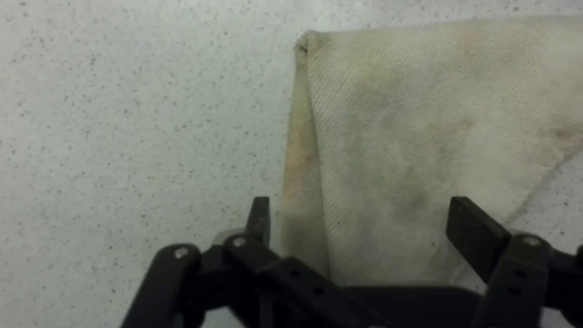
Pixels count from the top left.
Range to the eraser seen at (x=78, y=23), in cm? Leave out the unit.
no eraser in view
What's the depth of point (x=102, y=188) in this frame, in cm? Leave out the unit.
20.6
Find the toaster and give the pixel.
not in frame
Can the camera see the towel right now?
yes
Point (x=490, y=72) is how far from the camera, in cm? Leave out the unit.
18.0
